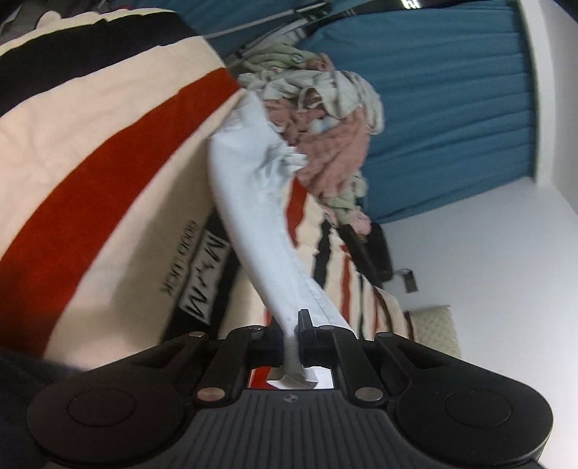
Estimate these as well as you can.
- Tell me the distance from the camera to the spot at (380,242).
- 2.055 m
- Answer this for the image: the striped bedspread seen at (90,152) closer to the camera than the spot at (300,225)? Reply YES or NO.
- YES
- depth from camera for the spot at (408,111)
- 1.550 m
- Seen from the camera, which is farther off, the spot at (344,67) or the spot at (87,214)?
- The spot at (344,67)
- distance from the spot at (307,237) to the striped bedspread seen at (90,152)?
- 0.631 m
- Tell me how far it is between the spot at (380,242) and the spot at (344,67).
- 1.334 m
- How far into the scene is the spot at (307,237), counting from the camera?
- 0.797 m
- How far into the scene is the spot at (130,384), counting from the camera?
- 0.056 m
